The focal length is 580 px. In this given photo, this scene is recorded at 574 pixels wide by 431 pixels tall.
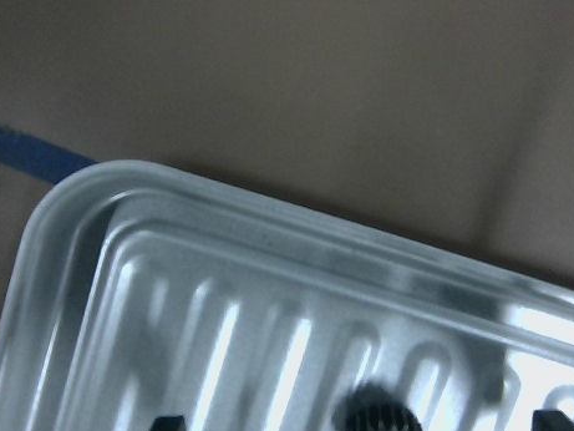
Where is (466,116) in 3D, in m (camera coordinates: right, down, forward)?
(0.047, -0.026, 0.149)

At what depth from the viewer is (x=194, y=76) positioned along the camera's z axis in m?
0.151

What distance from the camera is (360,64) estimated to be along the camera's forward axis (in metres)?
0.149

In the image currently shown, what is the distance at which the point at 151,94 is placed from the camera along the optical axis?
153 millimetres

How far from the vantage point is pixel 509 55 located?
14.6 centimetres

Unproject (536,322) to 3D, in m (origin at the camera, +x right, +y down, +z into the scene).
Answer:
(0.066, 0.028, 0.150)

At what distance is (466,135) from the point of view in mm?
149

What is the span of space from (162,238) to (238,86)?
1.75 inches

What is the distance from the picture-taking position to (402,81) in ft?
0.488

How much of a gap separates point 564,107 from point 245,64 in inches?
3.28

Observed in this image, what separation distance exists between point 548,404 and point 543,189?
5.8cm

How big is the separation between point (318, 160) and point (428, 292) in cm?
4.6

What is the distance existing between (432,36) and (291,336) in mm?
87

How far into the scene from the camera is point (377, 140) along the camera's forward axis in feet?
0.494

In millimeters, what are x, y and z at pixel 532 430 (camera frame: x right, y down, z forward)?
(63, 55, 145)

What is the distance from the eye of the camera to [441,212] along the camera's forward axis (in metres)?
0.152

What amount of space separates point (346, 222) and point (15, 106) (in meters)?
0.092

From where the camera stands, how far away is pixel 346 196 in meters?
0.153
